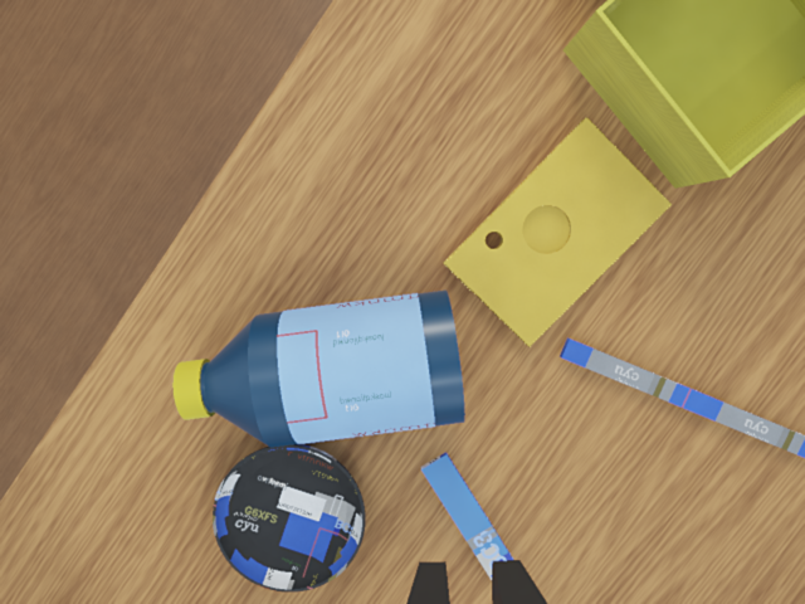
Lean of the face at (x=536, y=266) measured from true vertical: 90°
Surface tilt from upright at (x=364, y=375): 86°
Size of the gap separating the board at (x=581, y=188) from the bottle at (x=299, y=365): 1.5 cm
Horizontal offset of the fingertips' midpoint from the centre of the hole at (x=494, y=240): 7.5 cm
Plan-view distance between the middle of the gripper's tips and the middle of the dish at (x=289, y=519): 11.8 cm
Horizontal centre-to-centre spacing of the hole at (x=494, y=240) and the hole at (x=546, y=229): 3.0 cm
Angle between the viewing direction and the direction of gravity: 5°
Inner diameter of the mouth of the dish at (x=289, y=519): 8.3 cm
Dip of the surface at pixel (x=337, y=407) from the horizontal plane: 19°
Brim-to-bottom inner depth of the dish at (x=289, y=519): 1.4 cm
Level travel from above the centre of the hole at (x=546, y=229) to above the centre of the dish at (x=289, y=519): 21.6 cm
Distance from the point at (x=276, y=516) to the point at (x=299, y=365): 12.4 cm
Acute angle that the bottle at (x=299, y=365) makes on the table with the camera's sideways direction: 7°
